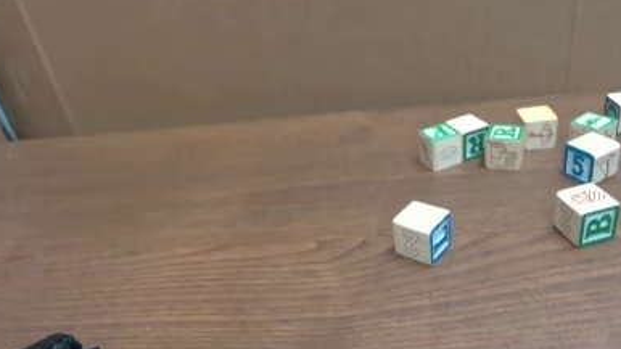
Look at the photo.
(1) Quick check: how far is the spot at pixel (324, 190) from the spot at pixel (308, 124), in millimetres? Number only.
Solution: 158
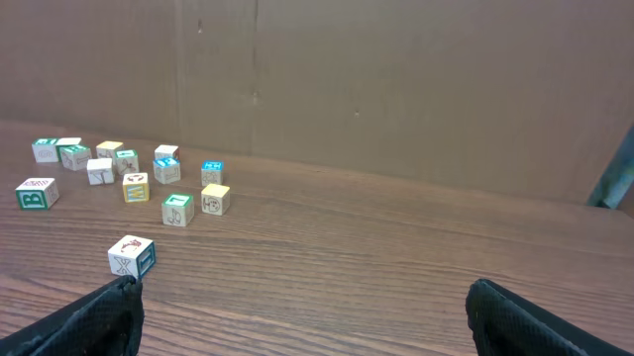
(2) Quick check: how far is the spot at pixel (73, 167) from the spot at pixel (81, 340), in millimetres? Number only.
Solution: 550
